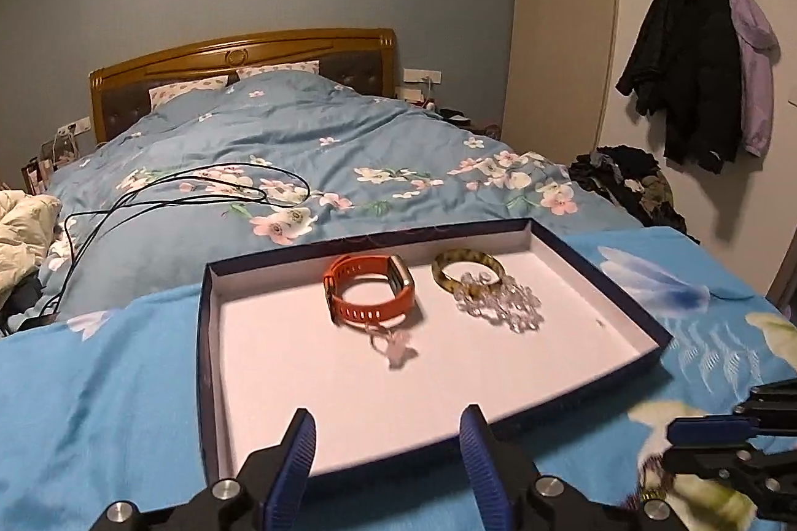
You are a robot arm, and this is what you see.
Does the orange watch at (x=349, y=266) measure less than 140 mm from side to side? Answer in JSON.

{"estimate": true}

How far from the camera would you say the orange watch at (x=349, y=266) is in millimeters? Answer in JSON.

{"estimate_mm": 291}

